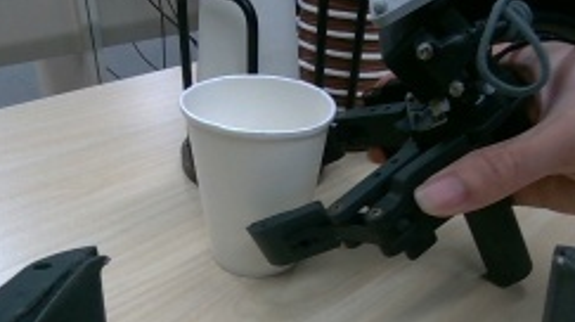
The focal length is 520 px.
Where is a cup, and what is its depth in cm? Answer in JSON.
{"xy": [256, 166], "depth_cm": 23.5}
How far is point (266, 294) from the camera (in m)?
0.271
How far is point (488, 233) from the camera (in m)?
0.256
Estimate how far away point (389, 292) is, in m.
0.277
